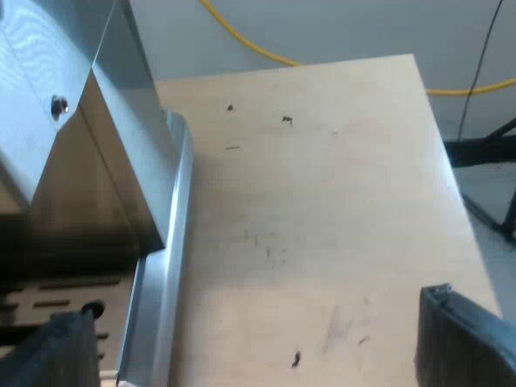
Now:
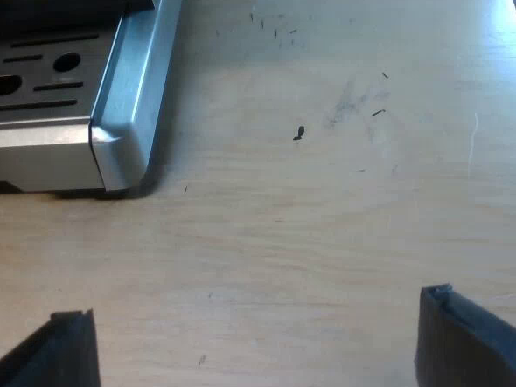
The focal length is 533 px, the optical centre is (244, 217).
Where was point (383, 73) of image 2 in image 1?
[365, 299]
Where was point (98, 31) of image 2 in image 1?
[119, 276]
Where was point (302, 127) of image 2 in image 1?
[298, 352]
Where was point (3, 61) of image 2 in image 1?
[34, 305]
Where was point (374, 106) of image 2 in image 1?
[360, 333]
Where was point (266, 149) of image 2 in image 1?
[268, 377]
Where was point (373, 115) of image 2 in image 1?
[359, 342]
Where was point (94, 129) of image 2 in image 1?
[120, 383]
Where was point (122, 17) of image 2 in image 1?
[139, 263]
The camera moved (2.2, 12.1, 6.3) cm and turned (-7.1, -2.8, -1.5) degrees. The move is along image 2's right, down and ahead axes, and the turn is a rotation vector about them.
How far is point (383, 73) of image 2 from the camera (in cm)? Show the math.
Match in image 1: (365, 299)
Lens distortion: small
With the camera's turn undone = (365, 299) rotated by (7.1, 2.8, 1.5) degrees = (390, 236)
Parallax in y = 236 - 73 = 163 px
Pixels from centre = 236 - 217 = 19 px
Depth = (focal length · move down - pixels from centre · move ahead) / parallax = (533 · 12.1 - 19 · 6.3) / 163 = (6449.3 - 119.7) / 163 = 6329.6 / 163 = 38.8 cm
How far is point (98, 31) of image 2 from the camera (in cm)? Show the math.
Match in image 1: (119, 276)
Lens distortion: small
With the camera's turn undone = (119, 276) rotated by (7.1, 2.8, 1.5) degrees = (146, 207)
Parallax in y = 207 - 31 = 176 px
Pixels from centre = 207 - 217 = -10 px
Depth = (focal length · move down - pixels from centre · move ahead) / parallax = (533 · 12.1 - (-10) · 6.3) / 176 = (6449.3 - (-63)) / 176 = 6512.3 / 176 = 37.0 cm
